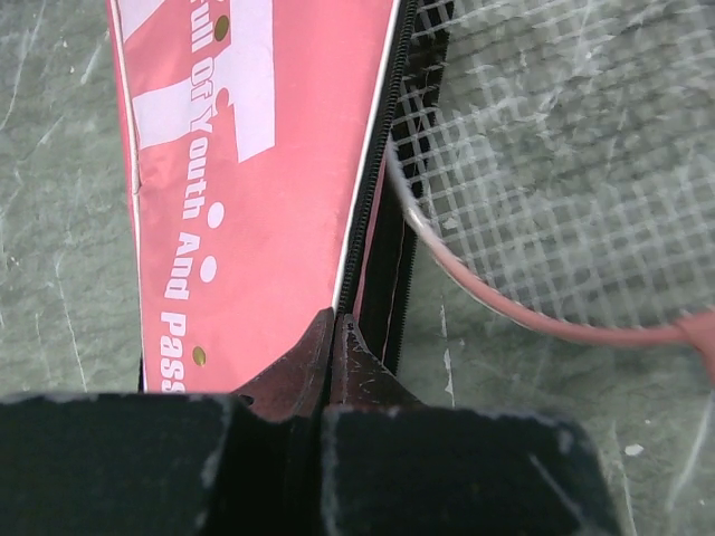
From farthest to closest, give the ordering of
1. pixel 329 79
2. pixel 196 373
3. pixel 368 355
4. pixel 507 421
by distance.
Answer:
pixel 196 373
pixel 329 79
pixel 368 355
pixel 507 421

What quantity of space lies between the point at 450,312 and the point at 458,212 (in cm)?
5.1

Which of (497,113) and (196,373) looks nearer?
(196,373)

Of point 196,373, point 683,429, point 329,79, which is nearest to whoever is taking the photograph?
point 329,79

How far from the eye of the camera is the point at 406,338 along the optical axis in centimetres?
22.8

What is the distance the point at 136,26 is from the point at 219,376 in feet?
0.62

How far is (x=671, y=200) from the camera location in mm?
207

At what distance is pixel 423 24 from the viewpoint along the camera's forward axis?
223mm

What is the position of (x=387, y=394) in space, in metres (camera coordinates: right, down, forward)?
(0.006, 0.023, 0.081)

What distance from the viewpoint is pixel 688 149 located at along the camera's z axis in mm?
205

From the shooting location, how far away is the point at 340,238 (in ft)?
0.49

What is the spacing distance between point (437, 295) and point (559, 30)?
0.14 metres

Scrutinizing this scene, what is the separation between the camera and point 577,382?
21.5cm

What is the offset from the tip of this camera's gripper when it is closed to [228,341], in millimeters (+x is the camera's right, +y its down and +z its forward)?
(-45, 11, 26)

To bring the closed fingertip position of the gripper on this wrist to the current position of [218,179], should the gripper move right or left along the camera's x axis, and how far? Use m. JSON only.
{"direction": "left", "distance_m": 0.052}

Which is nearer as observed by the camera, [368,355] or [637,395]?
[368,355]

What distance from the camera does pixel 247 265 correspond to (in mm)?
170

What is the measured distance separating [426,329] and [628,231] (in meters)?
0.11

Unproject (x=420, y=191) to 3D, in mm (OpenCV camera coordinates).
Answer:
(33, -41, 226)

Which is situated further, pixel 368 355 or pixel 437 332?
pixel 437 332

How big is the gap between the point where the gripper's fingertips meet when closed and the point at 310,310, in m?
0.01

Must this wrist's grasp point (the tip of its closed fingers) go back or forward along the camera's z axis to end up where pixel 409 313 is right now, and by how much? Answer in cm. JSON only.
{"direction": "forward", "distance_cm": 7.9}

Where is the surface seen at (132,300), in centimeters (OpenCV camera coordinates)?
(-13.0, 1.8, 25.4)

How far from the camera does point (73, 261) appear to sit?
25.9 centimetres

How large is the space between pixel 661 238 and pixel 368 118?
0.525 feet

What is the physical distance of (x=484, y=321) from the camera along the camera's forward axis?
22.2 cm

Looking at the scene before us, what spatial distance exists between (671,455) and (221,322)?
0.723 ft
